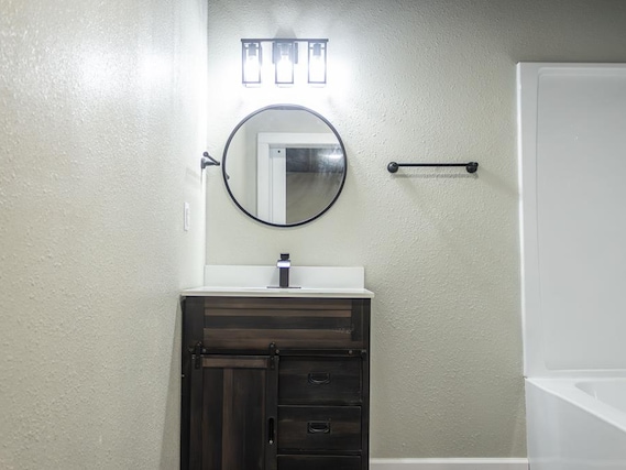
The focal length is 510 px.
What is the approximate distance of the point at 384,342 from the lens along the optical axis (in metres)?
2.51

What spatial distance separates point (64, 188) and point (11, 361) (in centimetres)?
36

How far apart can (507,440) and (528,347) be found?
46cm

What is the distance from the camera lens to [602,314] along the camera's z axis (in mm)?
2481

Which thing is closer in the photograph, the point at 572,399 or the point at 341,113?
the point at 572,399

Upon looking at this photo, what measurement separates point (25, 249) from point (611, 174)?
257 centimetres

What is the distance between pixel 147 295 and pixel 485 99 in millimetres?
1886

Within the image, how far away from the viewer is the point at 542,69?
8.31 ft

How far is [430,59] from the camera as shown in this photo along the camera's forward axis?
2.58 meters

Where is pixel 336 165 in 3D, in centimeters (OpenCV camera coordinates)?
(12, -35, 257)

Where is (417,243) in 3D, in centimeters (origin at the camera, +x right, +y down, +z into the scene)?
(52, 4, 253)

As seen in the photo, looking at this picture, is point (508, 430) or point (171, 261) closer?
point (171, 261)

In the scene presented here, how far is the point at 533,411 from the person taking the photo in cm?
238

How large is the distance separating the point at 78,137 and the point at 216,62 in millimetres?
1629

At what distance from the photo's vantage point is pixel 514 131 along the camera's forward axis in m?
2.55

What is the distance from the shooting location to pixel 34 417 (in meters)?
0.96

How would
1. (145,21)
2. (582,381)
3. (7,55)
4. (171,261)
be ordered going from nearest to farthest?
(7,55) < (145,21) < (171,261) < (582,381)

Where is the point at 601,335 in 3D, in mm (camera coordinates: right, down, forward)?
(1406, 488, 2472)

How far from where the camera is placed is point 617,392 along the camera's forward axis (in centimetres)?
232

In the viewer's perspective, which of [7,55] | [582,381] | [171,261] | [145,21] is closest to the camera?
[7,55]

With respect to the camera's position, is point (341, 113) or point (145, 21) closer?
point (145, 21)

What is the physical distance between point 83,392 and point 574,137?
2.43m

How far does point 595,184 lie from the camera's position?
2522 millimetres
